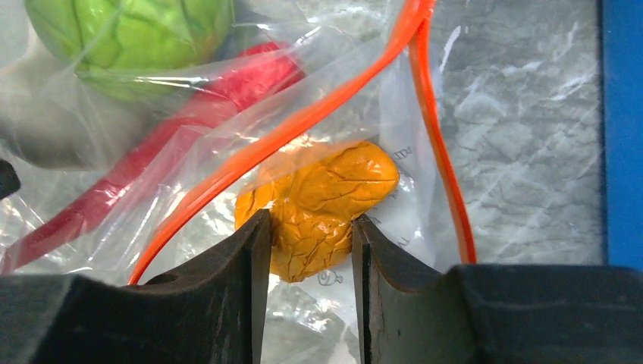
The scene depth at the surface at (x=126, y=194) is 0.16 m.
The range from the camera to the surface at (x=268, y=207) is 0.14 m.
distance from the surface at (x=126, y=194) to the surface at (x=348, y=183) is roughly 0.11 m
In the real scene, the surface at (x=512, y=142) and the surface at (x=268, y=207) are separated by 0.13 m, point to point.
Of the surface at (x=54, y=42) and the surface at (x=512, y=142), the camera is closer to the surface at (x=54, y=42).
The scene depth at the surface at (x=348, y=183) is 0.14 m.
The direct distance between the surface at (x=4, y=174) and the surface at (x=484, y=83) works out to 0.21 m.
